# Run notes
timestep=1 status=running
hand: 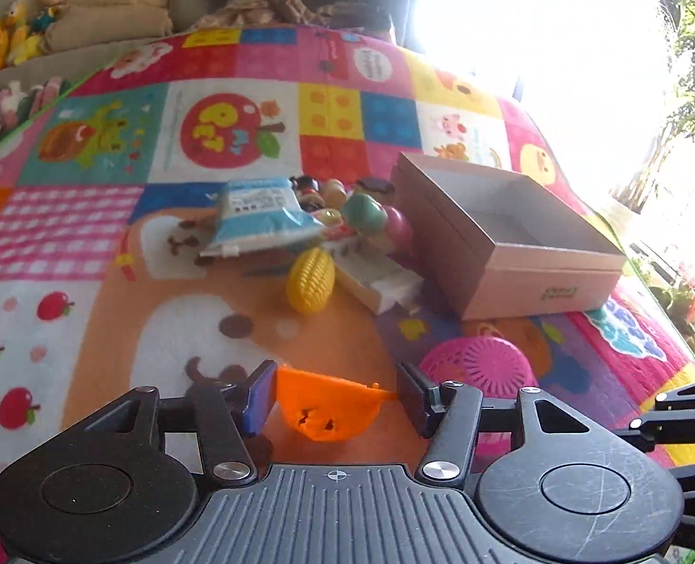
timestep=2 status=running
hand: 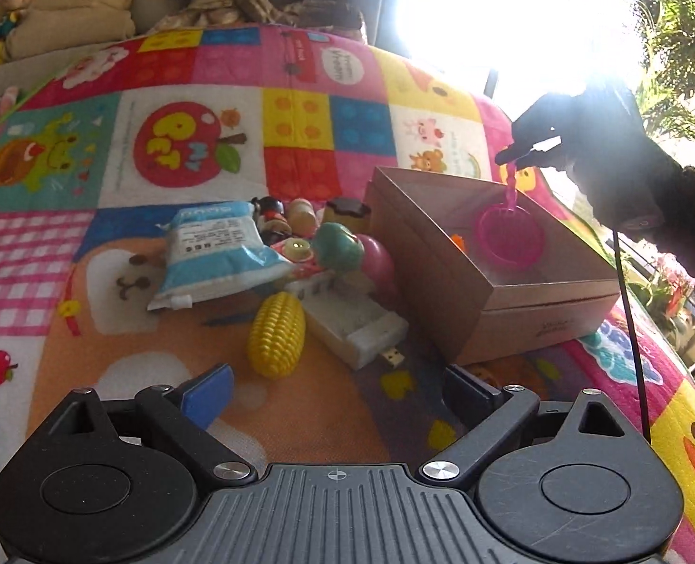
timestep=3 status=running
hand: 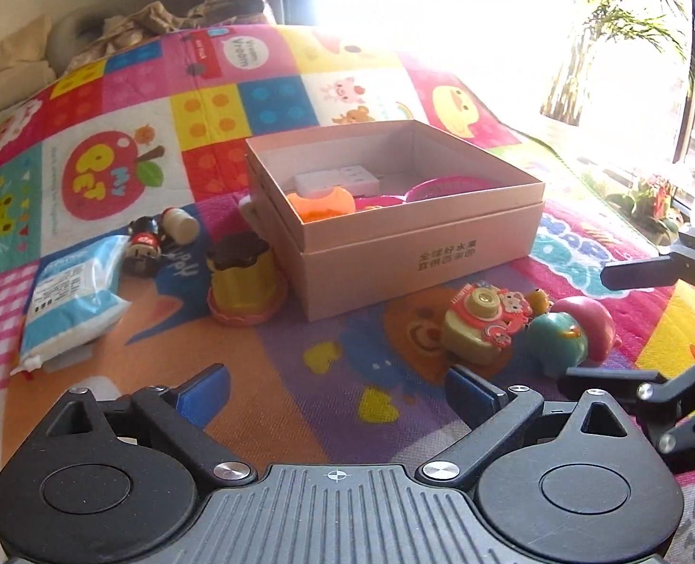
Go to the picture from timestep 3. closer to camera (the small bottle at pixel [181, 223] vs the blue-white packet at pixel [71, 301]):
the blue-white packet
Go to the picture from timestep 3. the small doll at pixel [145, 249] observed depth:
10.0 in
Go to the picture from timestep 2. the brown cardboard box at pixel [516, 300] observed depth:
8.2 in
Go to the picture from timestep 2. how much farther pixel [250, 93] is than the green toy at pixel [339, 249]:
7.7 in
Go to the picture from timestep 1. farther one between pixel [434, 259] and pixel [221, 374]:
pixel [434, 259]
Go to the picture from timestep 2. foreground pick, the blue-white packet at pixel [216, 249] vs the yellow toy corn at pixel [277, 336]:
the yellow toy corn
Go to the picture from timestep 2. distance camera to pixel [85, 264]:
9.4 in
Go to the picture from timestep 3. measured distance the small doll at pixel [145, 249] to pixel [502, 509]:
11.3 in
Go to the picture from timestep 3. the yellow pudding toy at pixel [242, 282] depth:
8.2 in
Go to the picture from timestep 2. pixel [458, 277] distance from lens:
8.8 in
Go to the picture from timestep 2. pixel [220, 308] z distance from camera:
9.3 in
